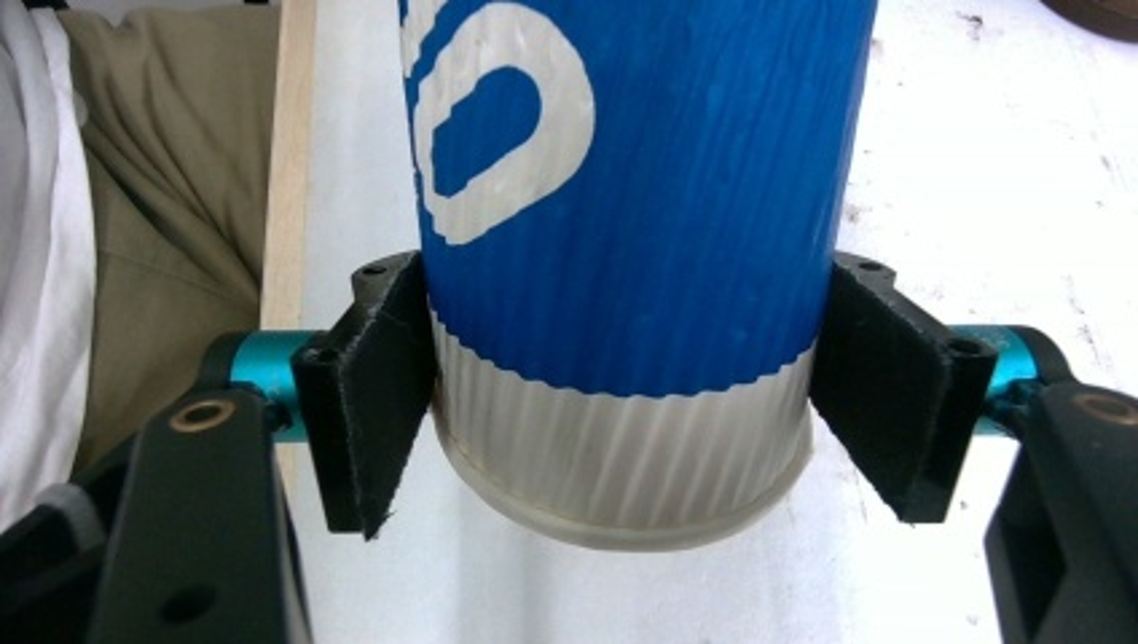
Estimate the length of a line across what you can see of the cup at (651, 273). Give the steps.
True span ≈ 5.8 cm
Opposite edges: (428, 273), (828, 273)
Span in the image = 828 - 428 = 400 px
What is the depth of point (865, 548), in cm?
17.2
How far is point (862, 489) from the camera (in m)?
0.177
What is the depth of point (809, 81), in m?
0.066
